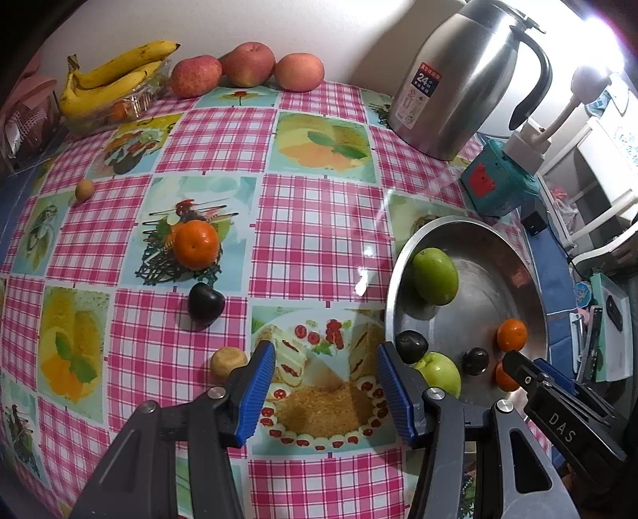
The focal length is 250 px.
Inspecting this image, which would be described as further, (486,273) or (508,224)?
(508,224)

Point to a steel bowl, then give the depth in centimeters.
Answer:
(530, 287), 21.7 centimeters

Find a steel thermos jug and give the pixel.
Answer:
[458, 79]

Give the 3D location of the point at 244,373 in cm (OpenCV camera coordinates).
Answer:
(-3.0, 3.5, 8.5)

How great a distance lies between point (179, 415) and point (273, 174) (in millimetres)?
219

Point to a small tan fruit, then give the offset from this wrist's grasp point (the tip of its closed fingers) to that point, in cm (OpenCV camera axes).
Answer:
(227, 361), offset (-6.1, 1.6, 1.2)

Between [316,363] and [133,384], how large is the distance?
0.492ft

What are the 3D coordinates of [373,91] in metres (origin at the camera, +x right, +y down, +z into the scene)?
(0.089, -0.336, 0.331)

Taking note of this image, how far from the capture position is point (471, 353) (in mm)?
190

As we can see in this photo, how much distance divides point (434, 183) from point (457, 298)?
0.484 feet

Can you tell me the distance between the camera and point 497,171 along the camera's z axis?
0.218m

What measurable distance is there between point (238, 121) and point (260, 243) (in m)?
0.173

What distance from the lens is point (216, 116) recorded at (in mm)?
235

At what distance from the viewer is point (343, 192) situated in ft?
0.758

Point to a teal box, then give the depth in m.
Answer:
(499, 186), 0.223 m

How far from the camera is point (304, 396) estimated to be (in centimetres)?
16.5

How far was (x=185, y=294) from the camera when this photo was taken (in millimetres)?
170

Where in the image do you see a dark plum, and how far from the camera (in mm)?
(204, 300), 153 mm

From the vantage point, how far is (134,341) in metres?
0.148

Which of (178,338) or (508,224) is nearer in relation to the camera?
(178,338)

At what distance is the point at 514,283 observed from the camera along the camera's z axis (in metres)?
0.230

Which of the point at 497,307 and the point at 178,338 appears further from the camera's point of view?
the point at 497,307
